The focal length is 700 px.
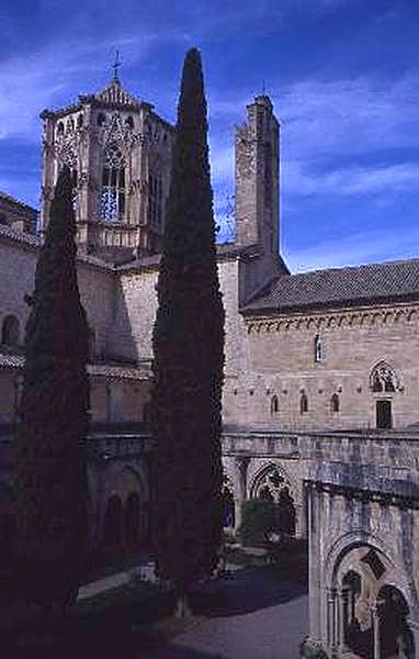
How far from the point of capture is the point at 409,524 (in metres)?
10.6

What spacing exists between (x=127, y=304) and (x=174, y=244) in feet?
60.5

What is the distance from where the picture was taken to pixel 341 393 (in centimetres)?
3006

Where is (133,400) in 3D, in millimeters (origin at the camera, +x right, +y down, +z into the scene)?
(-3463, 3214, 31719)

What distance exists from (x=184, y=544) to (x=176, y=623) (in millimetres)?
1808

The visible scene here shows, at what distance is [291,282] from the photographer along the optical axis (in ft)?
111

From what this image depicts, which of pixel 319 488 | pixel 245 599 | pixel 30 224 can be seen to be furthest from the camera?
pixel 30 224

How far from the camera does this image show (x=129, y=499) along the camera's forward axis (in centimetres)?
2450

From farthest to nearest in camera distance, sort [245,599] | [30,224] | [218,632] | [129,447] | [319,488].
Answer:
[30,224] > [129,447] > [245,599] > [218,632] > [319,488]

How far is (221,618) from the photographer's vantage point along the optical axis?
17000 millimetres

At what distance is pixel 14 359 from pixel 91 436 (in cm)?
493

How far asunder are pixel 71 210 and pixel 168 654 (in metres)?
10.5

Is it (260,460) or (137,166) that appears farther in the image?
(137,166)

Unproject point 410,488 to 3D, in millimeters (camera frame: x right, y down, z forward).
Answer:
(3022, 2380, 10484)

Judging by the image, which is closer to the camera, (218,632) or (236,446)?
(218,632)

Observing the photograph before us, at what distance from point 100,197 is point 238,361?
14680 millimetres

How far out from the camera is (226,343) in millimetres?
33094

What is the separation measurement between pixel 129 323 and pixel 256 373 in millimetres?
7728

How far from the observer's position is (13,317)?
98.8 ft

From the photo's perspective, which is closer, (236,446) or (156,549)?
(156,549)

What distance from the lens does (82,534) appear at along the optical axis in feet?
54.5

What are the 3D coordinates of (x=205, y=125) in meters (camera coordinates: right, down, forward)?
(-0.10, -5.51, 18.92)

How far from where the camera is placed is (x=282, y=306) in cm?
3145
